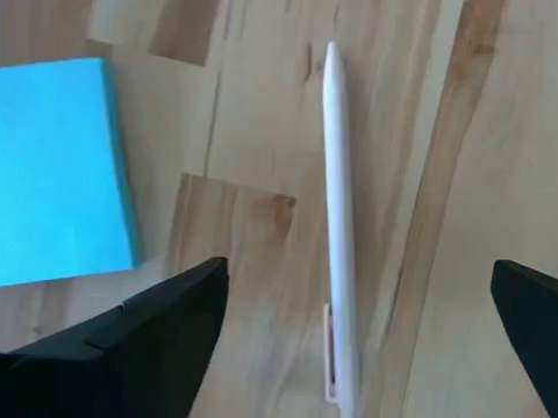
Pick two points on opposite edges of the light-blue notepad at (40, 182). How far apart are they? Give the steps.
Real span ~ 7.3 cm
Edges: (27, 65), (51, 279)
Apparent span = sqrt((51 - 27)**2 + (279 - 65)**2) = 215 px
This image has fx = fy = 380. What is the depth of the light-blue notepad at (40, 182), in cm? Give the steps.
Depth = focal length * real span / apparent span = 380 * 7.3 / 215 = 12.9 cm
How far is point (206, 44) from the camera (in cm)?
13.3
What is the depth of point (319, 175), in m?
0.138
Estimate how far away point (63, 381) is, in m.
0.048
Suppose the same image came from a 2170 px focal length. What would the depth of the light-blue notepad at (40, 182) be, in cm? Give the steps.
Depth = focal length * real span / apparent span = 2170 * 7.3 / 215 = 73.7 cm
